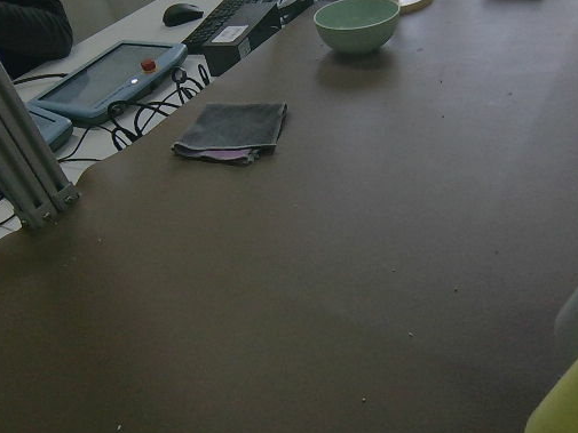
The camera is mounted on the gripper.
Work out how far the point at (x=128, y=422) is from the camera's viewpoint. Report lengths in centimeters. 38.3 cm
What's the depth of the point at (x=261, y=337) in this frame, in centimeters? 41.1 cm
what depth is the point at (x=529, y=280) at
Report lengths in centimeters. 40.0 cm
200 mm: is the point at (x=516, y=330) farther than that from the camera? Yes
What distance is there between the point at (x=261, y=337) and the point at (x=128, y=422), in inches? 4.4 in
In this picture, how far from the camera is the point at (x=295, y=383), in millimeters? 379 mm
